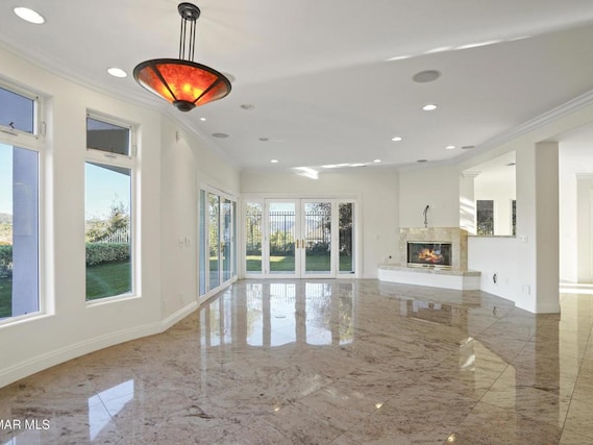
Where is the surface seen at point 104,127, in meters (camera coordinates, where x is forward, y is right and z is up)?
(3.90, -2.14, 1.06)

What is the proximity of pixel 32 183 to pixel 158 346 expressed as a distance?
2.03 m

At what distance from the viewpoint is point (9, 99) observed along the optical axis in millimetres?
3067

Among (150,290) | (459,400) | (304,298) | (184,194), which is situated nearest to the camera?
(459,400)

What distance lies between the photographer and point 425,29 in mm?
2641

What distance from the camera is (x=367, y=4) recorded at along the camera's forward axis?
236cm

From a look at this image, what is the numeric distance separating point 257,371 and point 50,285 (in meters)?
2.13

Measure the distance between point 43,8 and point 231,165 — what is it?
17.7ft

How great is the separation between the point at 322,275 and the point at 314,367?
18.5 ft

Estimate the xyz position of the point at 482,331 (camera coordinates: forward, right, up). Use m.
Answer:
(4.18, 2.32, -1.37)

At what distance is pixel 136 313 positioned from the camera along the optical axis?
4091 mm

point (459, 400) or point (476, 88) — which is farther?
point (476, 88)

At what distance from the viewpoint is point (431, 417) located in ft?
7.48

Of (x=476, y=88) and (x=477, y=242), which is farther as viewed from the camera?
(x=477, y=242)

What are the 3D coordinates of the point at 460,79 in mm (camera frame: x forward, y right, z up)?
(3478, 1699, 1481)

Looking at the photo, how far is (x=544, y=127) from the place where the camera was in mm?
4742

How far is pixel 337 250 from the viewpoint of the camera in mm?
8741

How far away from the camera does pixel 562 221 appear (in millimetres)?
8243

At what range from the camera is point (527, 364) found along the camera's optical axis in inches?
124

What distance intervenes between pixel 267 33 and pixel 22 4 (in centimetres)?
170

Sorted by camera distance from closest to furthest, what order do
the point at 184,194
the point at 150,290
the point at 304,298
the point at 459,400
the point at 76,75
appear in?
the point at 459,400 → the point at 76,75 → the point at 150,290 → the point at 184,194 → the point at 304,298

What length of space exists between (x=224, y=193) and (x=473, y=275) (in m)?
5.52

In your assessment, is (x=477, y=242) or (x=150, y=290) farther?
(x=477, y=242)
